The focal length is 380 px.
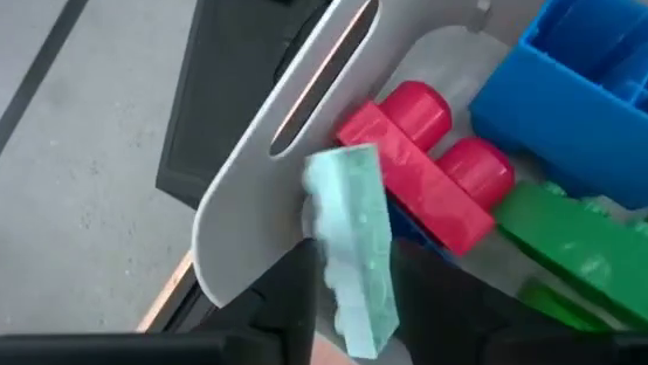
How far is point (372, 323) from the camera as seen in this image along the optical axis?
0.112 meters

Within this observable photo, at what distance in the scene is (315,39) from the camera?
9.7 centimetres

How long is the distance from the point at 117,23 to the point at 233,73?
2.782 ft

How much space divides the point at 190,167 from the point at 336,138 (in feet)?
1.596

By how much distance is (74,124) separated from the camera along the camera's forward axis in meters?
1.178

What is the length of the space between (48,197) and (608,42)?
144.8 cm

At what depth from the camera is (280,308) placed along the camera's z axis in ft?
0.214

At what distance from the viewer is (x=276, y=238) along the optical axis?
0.126 metres

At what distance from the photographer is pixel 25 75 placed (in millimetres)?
1249

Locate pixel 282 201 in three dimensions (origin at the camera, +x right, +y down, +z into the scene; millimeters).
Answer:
(-14, 7, 128)

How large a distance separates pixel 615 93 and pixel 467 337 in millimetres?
81

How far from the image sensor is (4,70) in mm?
1275

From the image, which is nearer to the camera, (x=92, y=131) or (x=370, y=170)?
(x=370, y=170)

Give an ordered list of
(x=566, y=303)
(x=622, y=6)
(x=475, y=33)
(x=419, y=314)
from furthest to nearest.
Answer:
(x=475, y=33) > (x=566, y=303) > (x=622, y=6) > (x=419, y=314)

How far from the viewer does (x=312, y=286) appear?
0.286 ft

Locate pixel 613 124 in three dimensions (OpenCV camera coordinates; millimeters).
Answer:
(77, -15, 102)

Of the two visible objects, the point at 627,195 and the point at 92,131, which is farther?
the point at 92,131

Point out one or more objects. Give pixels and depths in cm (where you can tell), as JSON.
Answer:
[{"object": "pale green brick", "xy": [353, 245], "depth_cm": 11.1}, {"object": "grey bin", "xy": [289, 122]}]
